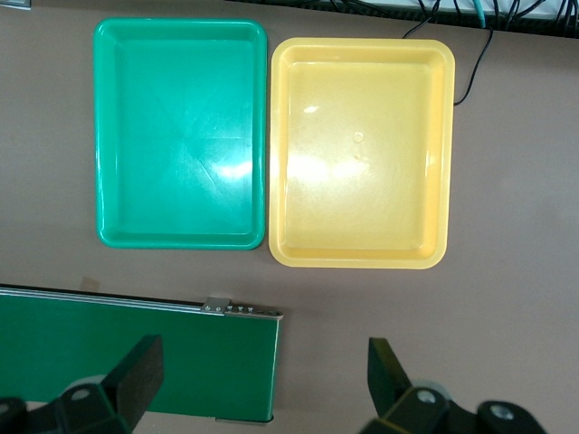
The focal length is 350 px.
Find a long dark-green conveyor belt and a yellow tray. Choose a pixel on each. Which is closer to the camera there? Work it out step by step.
Long dark-green conveyor belt: at (99, 339), depth ≈ 48.7 cm
Yellow tray: at (362, 153), depth ≈ 53.7 cm
Depths: 48.7 < 53.7
Closer: long dark-green conveyor belt
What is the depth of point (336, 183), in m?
0.54
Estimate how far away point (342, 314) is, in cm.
55.5
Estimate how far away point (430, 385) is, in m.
0.56
